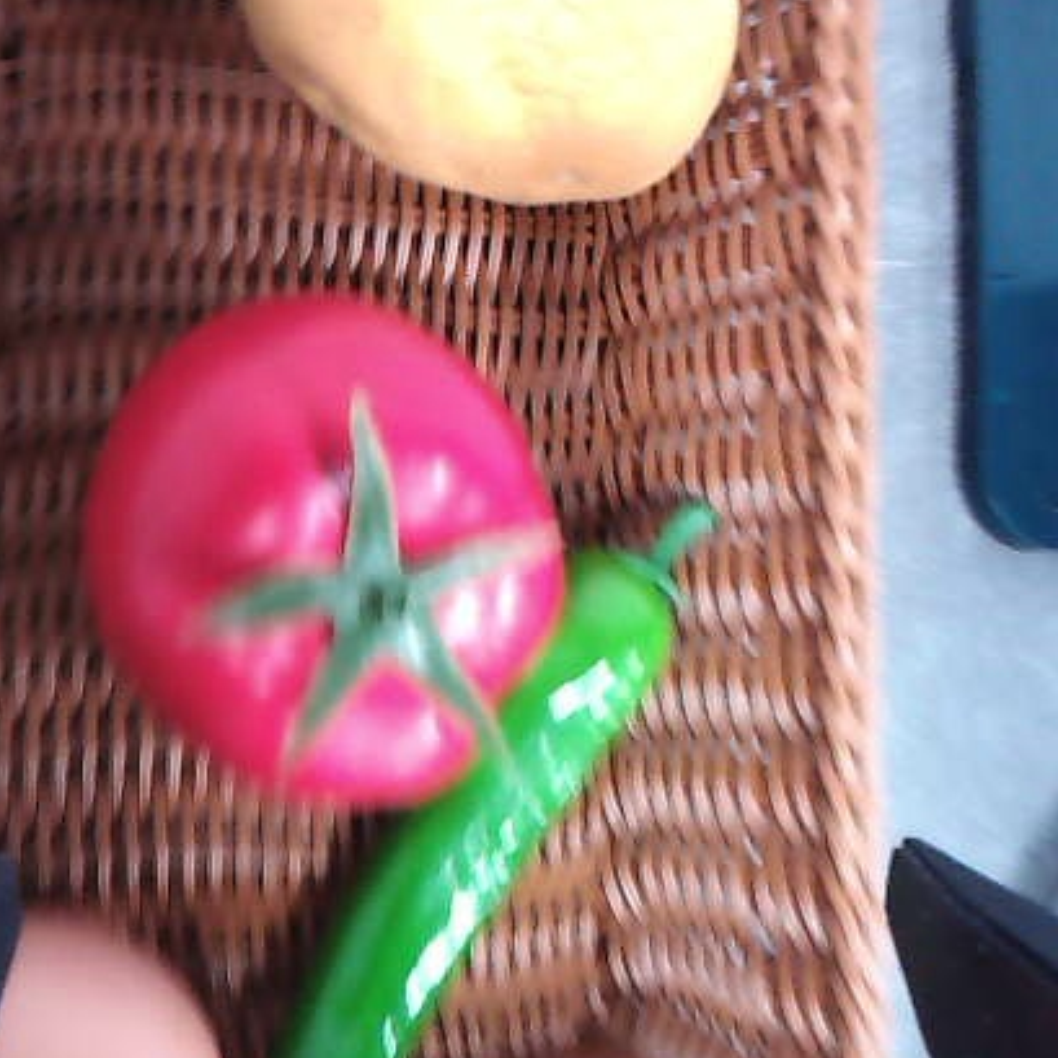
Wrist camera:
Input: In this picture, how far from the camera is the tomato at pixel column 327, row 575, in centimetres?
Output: 17.2
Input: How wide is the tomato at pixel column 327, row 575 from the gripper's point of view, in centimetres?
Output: 7.8
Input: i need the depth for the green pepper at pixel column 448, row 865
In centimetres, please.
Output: 22.6
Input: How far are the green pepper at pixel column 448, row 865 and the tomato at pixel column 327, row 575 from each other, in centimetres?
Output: 7.8
